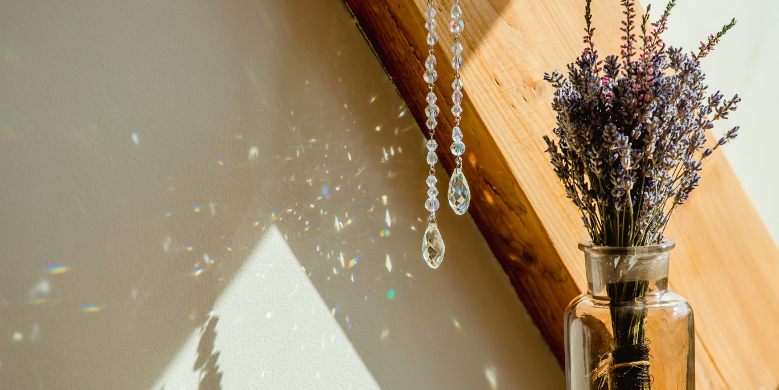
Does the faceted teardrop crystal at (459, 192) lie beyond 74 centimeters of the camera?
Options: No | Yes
No
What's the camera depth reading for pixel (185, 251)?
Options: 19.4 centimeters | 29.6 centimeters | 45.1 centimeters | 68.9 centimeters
45.1 centimeters
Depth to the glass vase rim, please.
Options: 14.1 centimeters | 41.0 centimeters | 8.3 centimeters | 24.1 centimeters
41.0 centimeters
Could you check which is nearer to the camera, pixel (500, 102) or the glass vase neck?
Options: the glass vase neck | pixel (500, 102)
the glass vase neck
